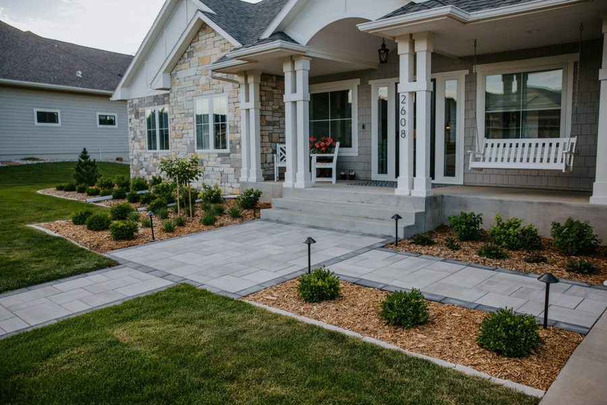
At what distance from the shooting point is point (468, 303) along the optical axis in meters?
4.10

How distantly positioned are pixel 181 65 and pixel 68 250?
24.6 ft

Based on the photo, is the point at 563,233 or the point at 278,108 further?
the point at 278,108

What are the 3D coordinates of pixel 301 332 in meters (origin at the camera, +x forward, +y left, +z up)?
(3.54, 0.01, -1.02)

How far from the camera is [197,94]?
11945mm

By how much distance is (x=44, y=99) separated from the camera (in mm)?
19781

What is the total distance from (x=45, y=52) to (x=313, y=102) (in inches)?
640

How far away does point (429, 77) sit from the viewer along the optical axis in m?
6.88

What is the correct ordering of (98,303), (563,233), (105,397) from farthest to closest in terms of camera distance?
(563,233)
(98,303)
(105,397)

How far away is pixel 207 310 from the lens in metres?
4.02

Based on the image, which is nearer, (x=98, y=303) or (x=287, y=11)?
(x=98, y=303)

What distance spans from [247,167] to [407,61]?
4814 millimetres

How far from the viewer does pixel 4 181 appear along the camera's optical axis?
14.7 meters

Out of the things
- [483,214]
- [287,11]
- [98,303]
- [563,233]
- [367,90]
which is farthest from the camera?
[367,90]

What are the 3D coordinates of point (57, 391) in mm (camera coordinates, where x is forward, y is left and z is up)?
(2746, 1498, -1149)

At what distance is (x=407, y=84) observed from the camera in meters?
6.96

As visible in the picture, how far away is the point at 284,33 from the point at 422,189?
13.6ft

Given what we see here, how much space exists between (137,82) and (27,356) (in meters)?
12.5

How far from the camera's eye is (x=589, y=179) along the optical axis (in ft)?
24.6

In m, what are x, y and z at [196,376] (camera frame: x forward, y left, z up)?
(2.89, 0.69, -1.12)

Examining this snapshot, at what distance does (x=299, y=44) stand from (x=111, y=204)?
588cm

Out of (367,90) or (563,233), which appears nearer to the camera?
(563,233)

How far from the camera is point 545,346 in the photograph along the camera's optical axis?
3234 millimetres
